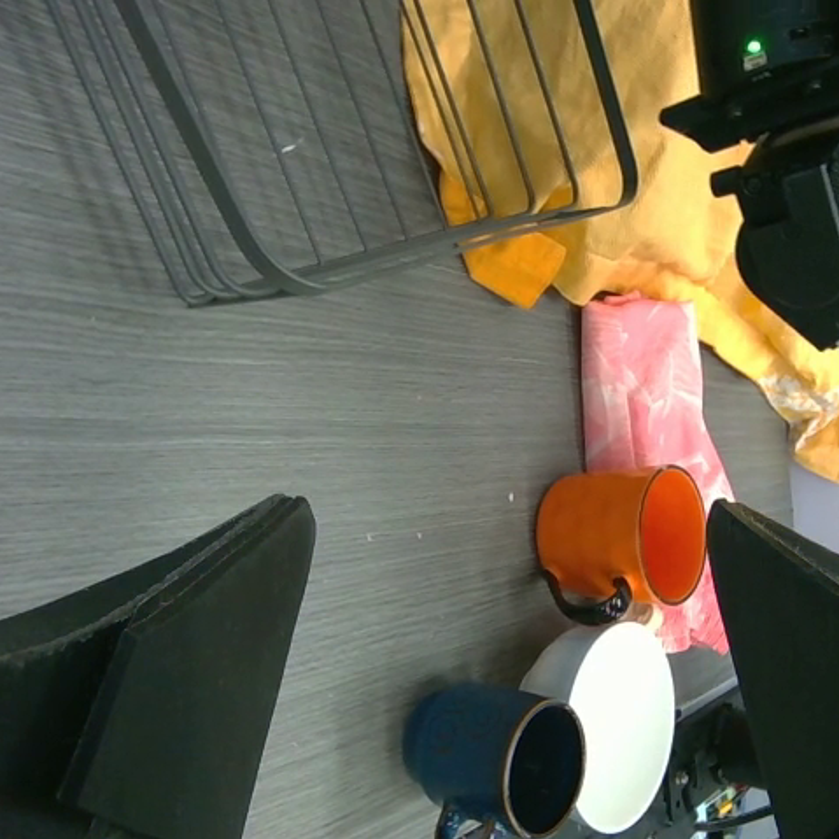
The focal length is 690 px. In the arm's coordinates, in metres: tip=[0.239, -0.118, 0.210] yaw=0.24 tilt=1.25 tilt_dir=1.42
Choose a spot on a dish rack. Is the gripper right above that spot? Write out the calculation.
Dish rack: pixel (254, 118)
Spot straight below the gripper: (145, 531)
Offset right in the picture ~ 0.028 m
Offset up in the picture ~ 0.200 m
Picture right, in the arm's axes = (cos(yaw), sin(yaw)) = (cos(0.24), sin(0.24)) = (0.971, 0.238)
Picture up, in the arm's axes = (-sin(yaw), cos(yaw)) = (-0.238, 0.971)
Move = offset right * picture right + offset up * picture up = 0.028 * (0.971, 0.238) + 0.200 * (-0.238, 0.971) = (-0.020, 0.201) m
New position = tip + move = (0.239, -0.118) + (-0.020, 0.201) = (0.219, 0.083) m
Length of the move = sqrt((-0.020)**2 + 0.201**2) = 0.202 m
Lined up (within 0.02 m)? 0.202 >= 0.02, so no
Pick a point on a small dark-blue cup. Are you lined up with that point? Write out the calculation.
Small dark-blue cup: pixel (493, 752)
Spot straight below the gripper: (145, 531)
Offset right in the picture ~ 0.138 m
Offset up in the picture ~ -0.100 m
Picture right, in the arm's axes = (cos(yaw), sin(yaw)) = (cos(0.24), sin(0.24)) = (0.971, 0.238)
Picture up, in the arm's axes = (-sin(yaw), cos(yaw)) = (-0.238, 0.971)
Move = offset right * picture right + offset up * picture up = 0.138 * (0.971, 0.238) + (-0.100) * (-0.238, 0.971) = (0.158, -0.064) m
New position = tip + move = (0.239, -0.118) + (0.158, -0.064) = (0.397, -0.182) m
Length of the move = sqrt(0.158**2 + (-0.064)**2) = 0.170 m
Lined up (within 0.02 m)? 0.170 >= 0.02, so no
